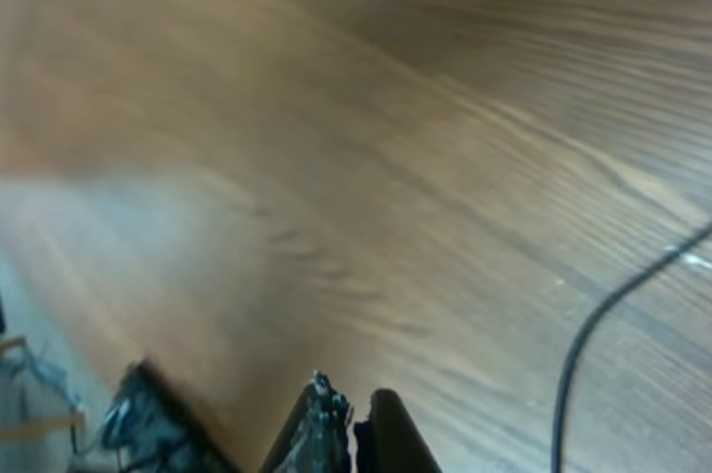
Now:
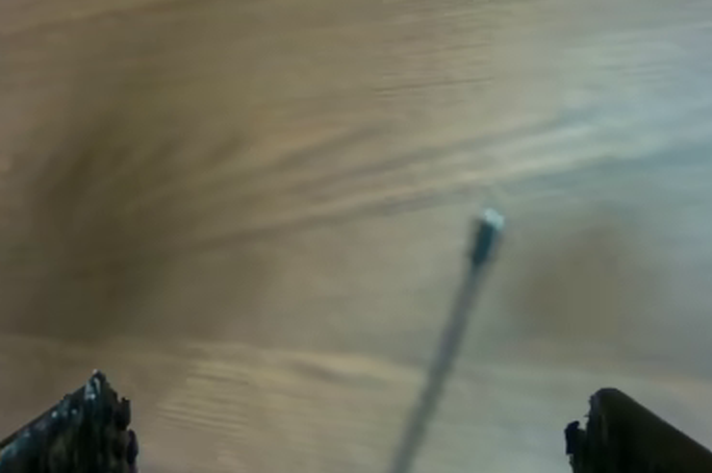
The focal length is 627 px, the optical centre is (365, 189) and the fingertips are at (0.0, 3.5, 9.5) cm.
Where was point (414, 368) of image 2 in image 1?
[701, 211]
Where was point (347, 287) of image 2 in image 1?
[682, 121]
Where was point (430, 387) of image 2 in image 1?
[705, 231]
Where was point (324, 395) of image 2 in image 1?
[606, 195]
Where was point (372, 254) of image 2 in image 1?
out of view
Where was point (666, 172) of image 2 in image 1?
out of view
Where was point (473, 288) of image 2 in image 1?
out of view
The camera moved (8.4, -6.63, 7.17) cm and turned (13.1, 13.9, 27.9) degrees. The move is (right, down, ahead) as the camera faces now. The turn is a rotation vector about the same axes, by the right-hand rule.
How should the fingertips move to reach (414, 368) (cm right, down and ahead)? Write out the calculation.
In image 1: (701, 211)
Lens distortion: small
Corrected for the turn = (701, 211) rotated by (-13.1, -13.9, -27.9) degrees = (538, 230)
Shift in y = 230 − 368 = -138 px
Pixels from centre = 230 − 189 = 41 px
Depth = (focal length × move down − pixels from centre × move ahead) / shift = (627 × (-6.63) − 41 × 7.17) / (-138) = (-4157.01 − 293.97) / (-138) = -4450.98 / (-138) = 32.3 cm
Right of the camera = (x − centre x) × depth / focal length = (414 − 365) × 32.3 / 627 = 2.5 cm
Down from the camera = (y − centre y) × depth / focal length = (368 − 189) × 32.3 / 627 = 9.2 cm
From the fingertips = (right, down, depth) − fingertips = (2.5, 9.2, 32.3) − (0.0, 3.5, 9.5) = (2.5, 5.7, 22.8) cm
Between the fingers? no
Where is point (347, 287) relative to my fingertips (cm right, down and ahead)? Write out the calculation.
In image 1: (682, 121)
Lens distortion: small
Corrected for the turn = (682, 121) rotated by (-13.1, -13.9, -27.9) degrees = (481, 167)
Shift in x = 481 − 347 = 134 px
Pixels from centre = 481 − 365 = 116 px
Depth = (focal length × move right − pixels from centre × move ahead) / shift = (627 × 8.4 − 116 × 7.17) / 134 = (5266.8 − 831.72) / 134 = 4435.08 / 134 = 33.1 cm
Right of the camera = (x − centre x) × depth / focal length = (347 − 365) × 33.1 / 627 = -1.0 cm
Down from the camera = (y − centre y) × depth / focal length = (287 − 189) × 33.1 / 627 = 5.2 cm
From the fingertips = (right, down, depth) − fingertips = (-1.0, 5.2, 33.1) − (0.0, 3.5, 9.5) = (-1.0, 1.7, 23.6) cm
Between the fingers? no
